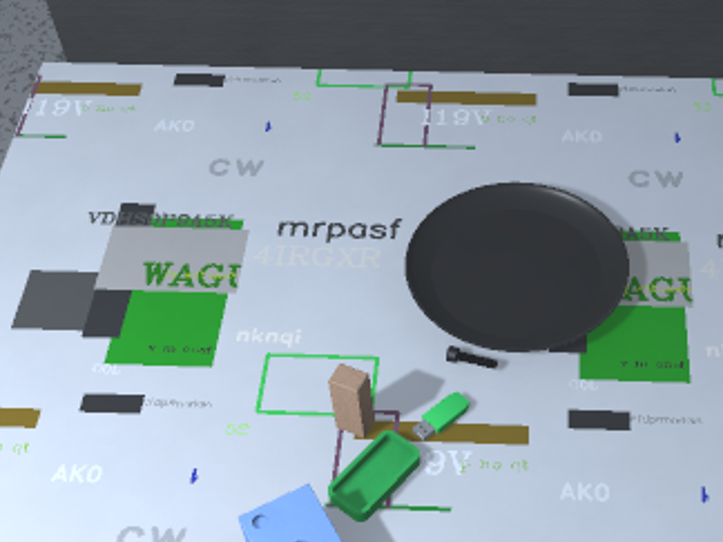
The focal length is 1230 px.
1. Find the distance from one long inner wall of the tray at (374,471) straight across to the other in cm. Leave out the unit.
2.8
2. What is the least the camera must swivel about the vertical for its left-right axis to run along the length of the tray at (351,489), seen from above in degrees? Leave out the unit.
48
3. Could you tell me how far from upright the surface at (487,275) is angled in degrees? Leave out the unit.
90
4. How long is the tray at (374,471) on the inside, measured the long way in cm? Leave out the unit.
6.1
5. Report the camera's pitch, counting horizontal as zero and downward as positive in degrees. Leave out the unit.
49
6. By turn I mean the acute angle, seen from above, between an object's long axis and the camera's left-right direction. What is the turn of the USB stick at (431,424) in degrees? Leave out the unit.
40
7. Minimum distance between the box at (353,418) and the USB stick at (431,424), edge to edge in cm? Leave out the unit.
3.0
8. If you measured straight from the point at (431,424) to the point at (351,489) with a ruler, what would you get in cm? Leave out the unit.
7.6
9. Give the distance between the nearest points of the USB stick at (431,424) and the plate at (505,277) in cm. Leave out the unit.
4.0
